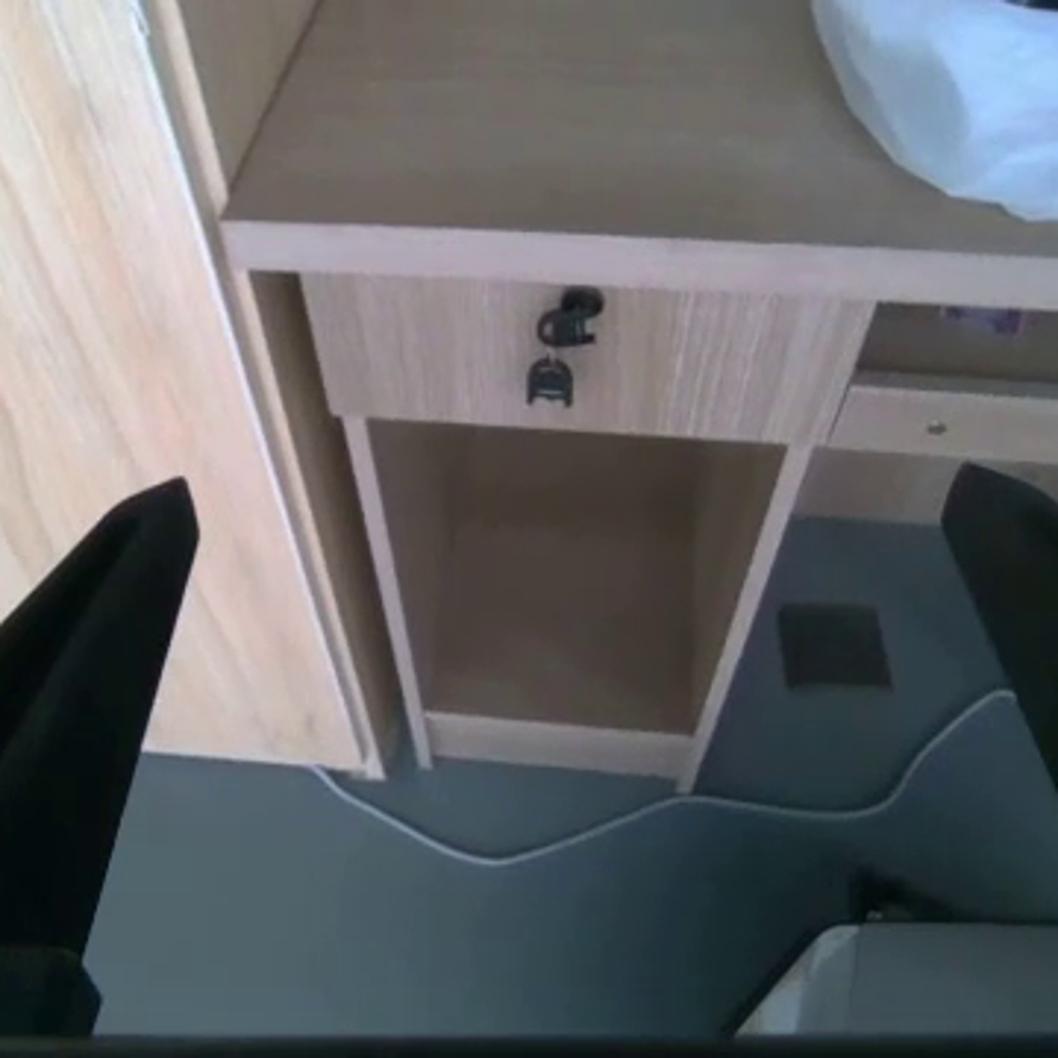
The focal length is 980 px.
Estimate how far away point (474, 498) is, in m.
1.062
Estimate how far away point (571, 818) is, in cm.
99.2
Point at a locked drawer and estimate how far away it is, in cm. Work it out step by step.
Position in the image: (448, 351)
Endpoints: (318, 346), (846, 373)
Size in the image = sqrt((846 - 318)^2 + (373 - 346)^2) = 529 px
Real size: about 28.7 cm
Depth = focal length * real size / size in the image = 980 * 28.7 / 529 = 53.2 cm
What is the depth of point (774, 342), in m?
0.513
